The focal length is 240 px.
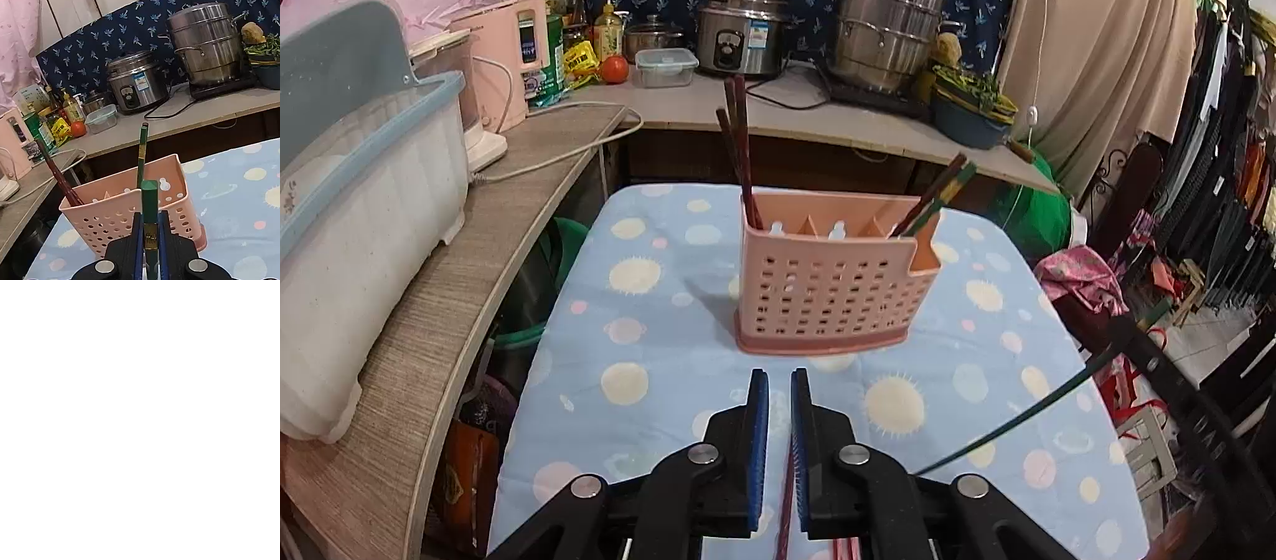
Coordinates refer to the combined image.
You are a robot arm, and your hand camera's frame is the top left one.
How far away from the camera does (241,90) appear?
0.88m

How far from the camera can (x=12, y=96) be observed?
1.19m

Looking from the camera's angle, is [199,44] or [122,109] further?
[122,109]

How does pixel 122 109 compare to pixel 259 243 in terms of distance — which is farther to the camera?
pixel 122 109

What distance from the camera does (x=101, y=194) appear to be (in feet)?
1.25

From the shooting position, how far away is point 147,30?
3.890 feet

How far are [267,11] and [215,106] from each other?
2.141 feet

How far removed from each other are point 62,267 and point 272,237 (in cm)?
39.3

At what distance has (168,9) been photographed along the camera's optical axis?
1114 mm

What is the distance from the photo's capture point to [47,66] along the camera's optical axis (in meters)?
1.37

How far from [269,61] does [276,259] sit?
671mm

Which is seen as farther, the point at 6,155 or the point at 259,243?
the point at 6,155

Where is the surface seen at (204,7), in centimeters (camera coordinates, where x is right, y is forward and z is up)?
(23.4, 78.1, 50.6)

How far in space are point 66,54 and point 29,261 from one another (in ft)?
3.68

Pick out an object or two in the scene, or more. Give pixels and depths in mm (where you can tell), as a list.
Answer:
- holder [112, 215]: 314 mm
- green chopstick [150, 249]

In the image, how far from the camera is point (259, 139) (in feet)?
2.78

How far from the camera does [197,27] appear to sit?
81.4cm

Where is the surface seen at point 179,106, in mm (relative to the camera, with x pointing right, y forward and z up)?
(163, 971, 142)
